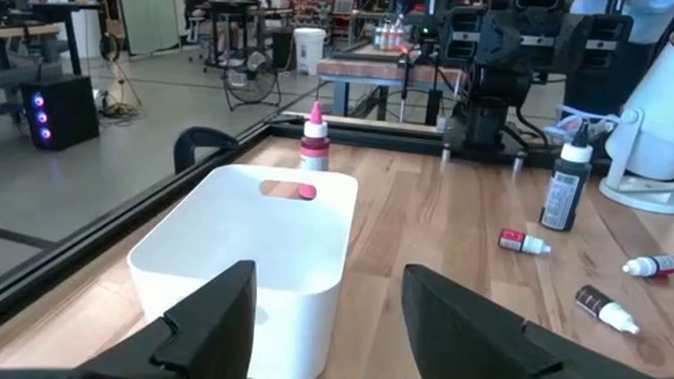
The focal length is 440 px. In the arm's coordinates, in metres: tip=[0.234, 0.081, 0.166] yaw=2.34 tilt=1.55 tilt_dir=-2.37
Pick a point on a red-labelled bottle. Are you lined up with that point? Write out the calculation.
Red-labelled bottle: at (314, 141)
Where the gripper would land if lowered vertically: below the picture
Gap right in the picture ≈ 0.007 m
Gap up in the picture ≈ 0.430 m
Picture right, in the arm's axes = (cos(yaw), sin(yaw)) = (cos(2.34), sin(2.34)) = (-0.696, 0.718)
Picture up, in the arm's axes = (-sin(yaw), cos(yaw)) = (-0.718, -0.696)
Move = gap right · picture right + gap up · picture up = 0.007 · (-0.696, 0.718) + 0.430 · (-0.718, -0.696) = (-0.314, -0.294) m
New position = tip + move = (0.234, 0.081) + (-0.314, -0.294) = (-0.080, -0.213) m
Length of the move = √((-0.314)² + (-0.294)²) = 0.430 m
Lined up (within 0.02 m)? 0.430 ≥ 0.02, so no
